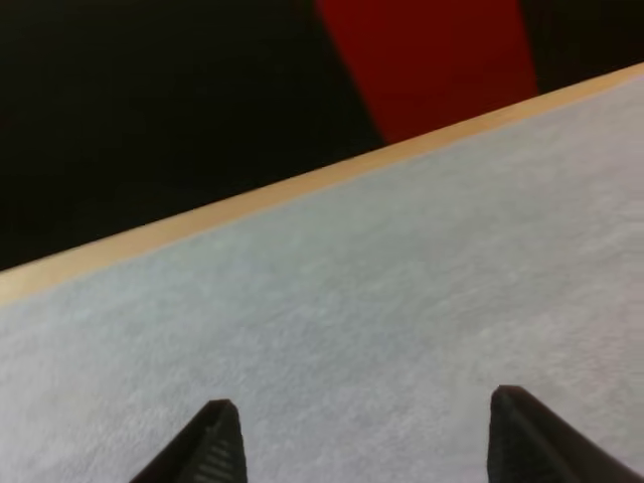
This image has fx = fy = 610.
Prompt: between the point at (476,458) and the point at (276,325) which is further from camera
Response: The point at (276,325)

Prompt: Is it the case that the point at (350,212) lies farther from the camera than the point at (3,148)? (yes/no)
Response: No

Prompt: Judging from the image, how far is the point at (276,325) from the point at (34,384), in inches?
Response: 8.3 in

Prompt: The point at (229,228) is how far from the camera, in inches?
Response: 25.3 in

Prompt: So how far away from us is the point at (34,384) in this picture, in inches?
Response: 20.8 in

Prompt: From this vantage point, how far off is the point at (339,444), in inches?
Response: 18.1 in

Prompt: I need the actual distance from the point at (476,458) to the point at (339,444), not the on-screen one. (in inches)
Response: 3.9 in

